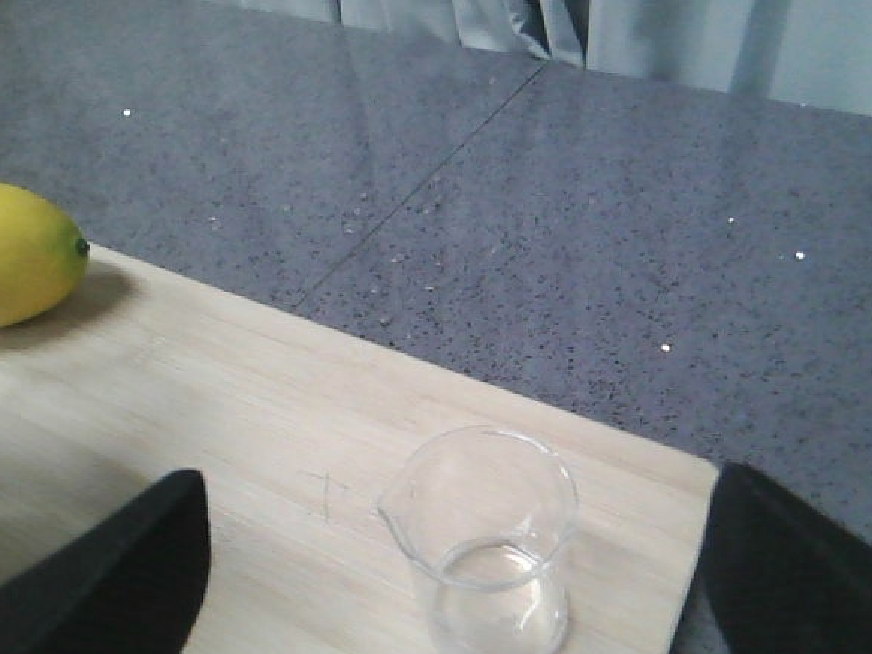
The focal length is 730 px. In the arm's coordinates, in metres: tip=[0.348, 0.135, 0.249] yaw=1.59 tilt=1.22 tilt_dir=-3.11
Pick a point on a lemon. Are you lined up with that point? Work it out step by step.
Lemon: pixel (36, 249)
Going straight down, the gripper lands: below the image
Gap right in the image: about -0.184 m
Gap up in the image: about 0.192 m
Image right, in the arm's axes = (cos(yaw), sin(yaw)) = (cos(1.59), sin(1.59)) = (-0.019, 1.000)
Image up, in the arm's axes = (-sin(yaw), cos(yaw)) = (-1.000, -0.019)
Move = gap right * image right + gap up * image up = -0.184 * (-0.019, 1.000) + 0.192 * (-1.000, -0.019) = (-0.189, -0.188) m
Goal = tip + move = (0.348, 0.135) + (-0.189, -0.188) = (0.159, -0.053) m
Distance to move = sqrt((-0.189)^2 + (-0.188)^2) = 0.267 m
Lined up (within 0.02 m)? 0.267 >= 0.02, so no
